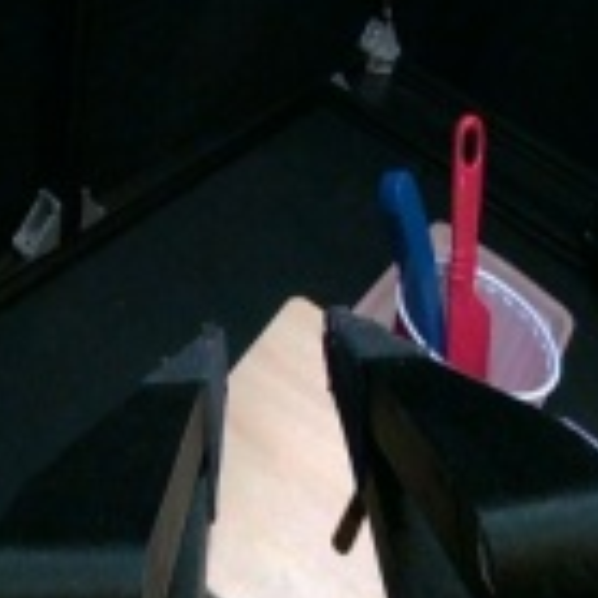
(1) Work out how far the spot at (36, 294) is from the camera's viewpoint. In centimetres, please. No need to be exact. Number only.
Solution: 55
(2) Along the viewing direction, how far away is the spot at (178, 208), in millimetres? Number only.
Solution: 685
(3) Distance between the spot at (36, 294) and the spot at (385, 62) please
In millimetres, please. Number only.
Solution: 646
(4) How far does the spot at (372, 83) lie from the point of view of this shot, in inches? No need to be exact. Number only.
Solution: 39
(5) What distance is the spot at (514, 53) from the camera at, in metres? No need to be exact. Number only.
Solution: 0.99
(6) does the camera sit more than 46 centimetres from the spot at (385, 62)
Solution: Yep.
